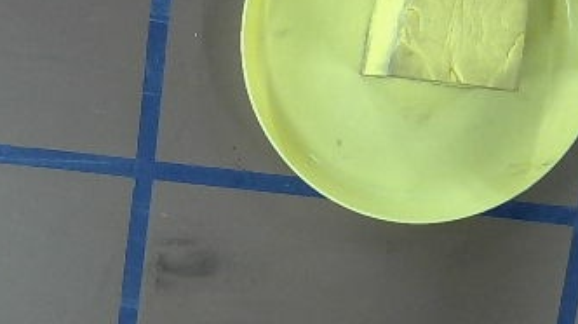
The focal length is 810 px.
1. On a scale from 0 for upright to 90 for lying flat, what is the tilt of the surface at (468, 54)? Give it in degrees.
89
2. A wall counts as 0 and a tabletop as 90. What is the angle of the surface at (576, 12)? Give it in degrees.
61
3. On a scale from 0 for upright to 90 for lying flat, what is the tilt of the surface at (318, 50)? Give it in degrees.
89
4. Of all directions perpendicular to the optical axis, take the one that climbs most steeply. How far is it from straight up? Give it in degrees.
80
